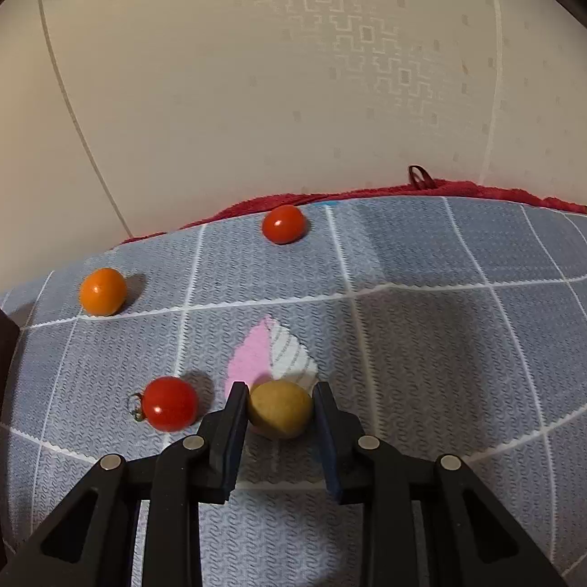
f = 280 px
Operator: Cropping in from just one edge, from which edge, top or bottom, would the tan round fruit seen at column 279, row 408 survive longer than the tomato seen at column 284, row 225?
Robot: top
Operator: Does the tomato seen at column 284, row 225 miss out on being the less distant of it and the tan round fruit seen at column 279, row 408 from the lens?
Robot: yes
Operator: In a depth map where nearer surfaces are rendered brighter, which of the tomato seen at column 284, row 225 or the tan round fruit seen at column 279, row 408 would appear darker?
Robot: the tomato
